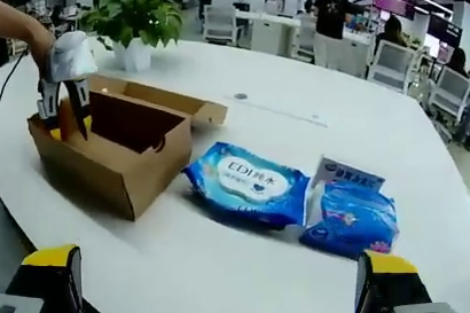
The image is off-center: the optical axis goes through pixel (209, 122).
Estimate the camera-relative 3D coordinates of the blue wet-wipe pack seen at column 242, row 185. Units: cm. Axes: x right, y up, z backward. Answer: (3.4, -6.5, -33.4)
How many cm is the potted plant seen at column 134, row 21 from the camera along each axis? The axes are x right, y up, z backward; give signed x, y, z. Answer: (-28.1, 39.5, -71.3)
